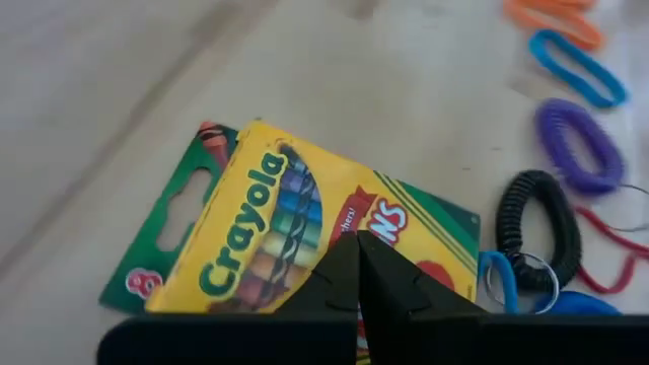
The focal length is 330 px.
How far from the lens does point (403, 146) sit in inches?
5.63

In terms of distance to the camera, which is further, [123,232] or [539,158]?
[539,158]

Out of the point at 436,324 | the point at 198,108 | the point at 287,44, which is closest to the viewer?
the point at 436,324

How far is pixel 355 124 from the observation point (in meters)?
0.14

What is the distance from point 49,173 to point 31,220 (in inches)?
0.58

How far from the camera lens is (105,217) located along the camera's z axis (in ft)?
0.32

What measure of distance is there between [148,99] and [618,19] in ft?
1.09

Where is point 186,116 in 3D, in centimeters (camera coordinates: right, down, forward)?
(-5.2, -2.5, 11.9)

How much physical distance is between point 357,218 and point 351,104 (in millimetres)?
56

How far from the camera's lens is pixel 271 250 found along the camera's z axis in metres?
0.10

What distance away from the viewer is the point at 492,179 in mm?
150

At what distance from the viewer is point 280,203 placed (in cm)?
10.6

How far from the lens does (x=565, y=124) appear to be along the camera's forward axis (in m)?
0.18

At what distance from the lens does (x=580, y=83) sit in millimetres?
198

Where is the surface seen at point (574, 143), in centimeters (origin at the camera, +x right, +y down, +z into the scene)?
(13.4, -2.3, 17.6)

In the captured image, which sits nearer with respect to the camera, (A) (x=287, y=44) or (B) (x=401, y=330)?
(B) (x=401, y=330)

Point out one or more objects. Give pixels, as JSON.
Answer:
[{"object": "crayon box", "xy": [305, 238]}]
